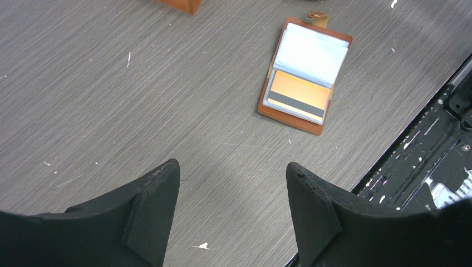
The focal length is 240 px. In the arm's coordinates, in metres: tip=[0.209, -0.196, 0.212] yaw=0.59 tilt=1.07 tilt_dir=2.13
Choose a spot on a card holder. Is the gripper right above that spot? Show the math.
Card holder: pixel (297, 107)
Going straight down, the gripper lands at: (226, 175)
Offset right in the image ≈ 0.102 m
Offset up in the image ≈ 0.097 m
Image right, in the arm's axes = (cos(yaw), sin(yaw)) = (cos(0.59), sin(0.59)) = (0.831, 0.556)
Image up, in the arm's axes = (-sin(yaw), cos(yaw)) = (-0.556, 0.831)
Move = offset right · image right + offset up · image up = 0.102 · (0.831, 0.556) + 0.097 · (-0.556, 0.831) = (0.031, 0.137) m
Target = tip + move = (0.209, -0.196) + (0.031, 0.137) = (0.240, -0.059) m
Distance to move = √(0.031² + 0.137²) = 0.140 m
Lined up (within 0.02 m)? 0.140 ≥ 0.02, so no
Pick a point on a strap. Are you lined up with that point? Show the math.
Strap: pixel (320, 18)
Going straight down, the gripper lands at: (226, 175)
Offset right in the image ≈ 0.137 m
Offset up in the image ≈ 0.228 m
Image right, in the arm's axes = (cos(yaw), sin(yaw)) = (cos(0.59), sin(0.59)) = (0.831, 0.556)
Image up, in the arm's axes = (-sin(yaw), cos(yaw)) = (-0.556, 0.831)
Move = offset right · image right + offset up · image up = 0.137 · (0.831, 0.556) + 0.228 · (-0.556, 0.831) = (-0.013, 0.266) m
Target = tip + move = (0.209, -0.196) + (-0.013, 0.266) = (0.196, 0.070) m
Distance to move = √((-0.013)² + 0.266²) = 0.266 m
Lined up (within 0.02 m)? 0.266 ≥ 0.02, so no
